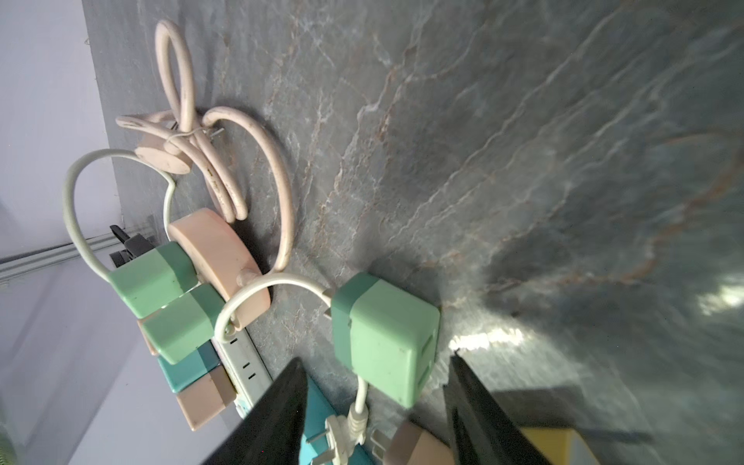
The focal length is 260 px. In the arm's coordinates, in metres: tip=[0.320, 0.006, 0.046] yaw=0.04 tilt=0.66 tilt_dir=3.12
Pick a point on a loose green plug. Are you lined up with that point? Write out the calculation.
Loose green plug: at (386, 337)
Where the gripper would land, going straight down: (394, 352)
Error right in the image ≈ -0.005 m
Error up in the image ≈ 0.004 m
Image right, in the arm's axes = (cos(yaw), sin(yaw)) = (cos(0.04), sin(0.04)) = (0.999, 0.040)
Image up, in the arm's axes = (-sin(yaw), cos(yaw)) = (-0.040, 0.999)
Move = error right × image right + error up × image up = -0.005 × (0.999, 0.040) + 0.004 × (-0.040, 0.999) = (-0.005, 0.004) m
Goal = tip + move = (0.320, 0.006) + (-0.005, 0.004) = (0.315, 0.010) m
Length of the move = √((-0.005)² + 0.004²) = 0.006 m
Lined up (within 0.02 m)? 0.006 < 0.02, so yes
